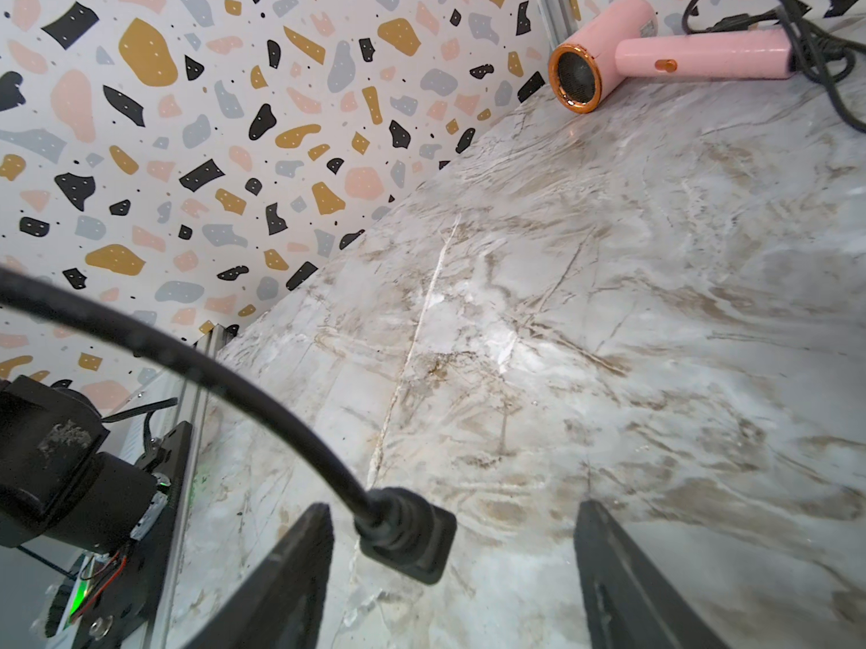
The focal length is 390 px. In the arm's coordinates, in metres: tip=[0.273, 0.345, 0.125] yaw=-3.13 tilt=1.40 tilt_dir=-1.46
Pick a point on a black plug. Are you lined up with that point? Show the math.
Black plug: at (411, 538)
Spot straight below the gripper: (579, 643)
Offset right in the image ≈ -0.014 m
Offset up in the image ≈ -0.001 m
Image right, in the arm's axes = (cos(yaw), sin(yaw)) = (cos(-3.13), sin(-3.13)) = (-1.000, -0.012)
Image up, in the arm's axes = (-sin(yaw), cos(yaw)) = (0.012, -1.000)
Move = offset right · image right + offset up · image up = -0.014 · (-1.000, -0.012) + (-0.001) · (0.012, -1.000) = (0.014, 0.001) m
Target = tip + move = (0.273, 0.345) + (0.014, 0.001) = (0.287, 0.346) m
Length of the move = √(0.014² + 0.001²) = 0.014 m
Lined up (within 0.02 m)? 0.014 < 0.02, so yes
